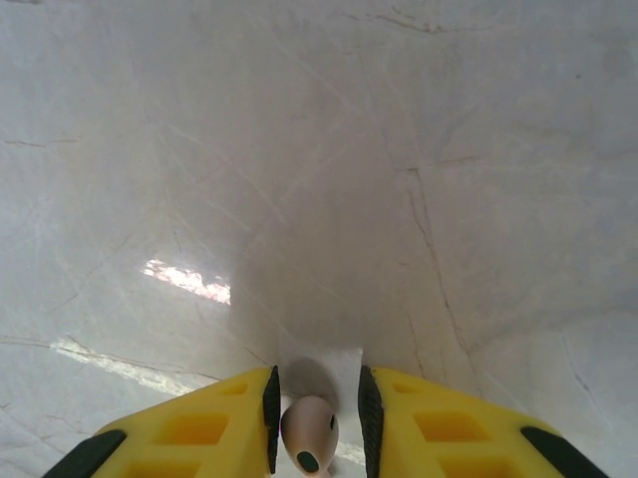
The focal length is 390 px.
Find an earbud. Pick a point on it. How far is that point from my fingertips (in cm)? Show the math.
Where the fingertips would meet: at (320, 387), depth ≈ 9.3 cm
Earbud: at (309, 422), depth ≈ 9.0 cm
Forward = object depth − fingertip depth = 9.0 − 9.3 = -0.3 cm
Right of the fingertips ≈ -0.3 cm
Down from the fingertips ≈ 0.7 cm
Distance = √(forward² + right² + down²) = √((-0.3)² + (-0.3)² + 0.7²) = 0.8 cm
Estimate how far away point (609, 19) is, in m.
0.062
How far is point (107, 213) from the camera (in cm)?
8.6
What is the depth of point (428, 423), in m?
0.069
